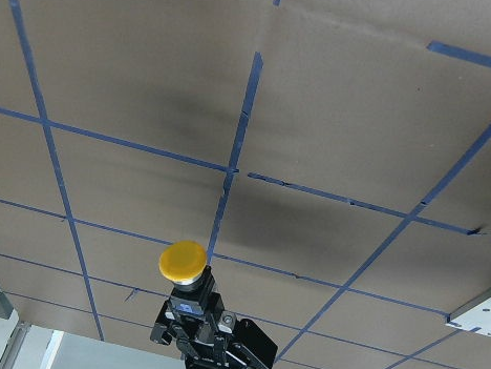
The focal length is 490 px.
In the real world, how wide is the button, in cm?
Answer: 4.2 cm.
Work out how far the button is from the camera's viewpoint. Answer in cm.
Answer: 41.5 cm.
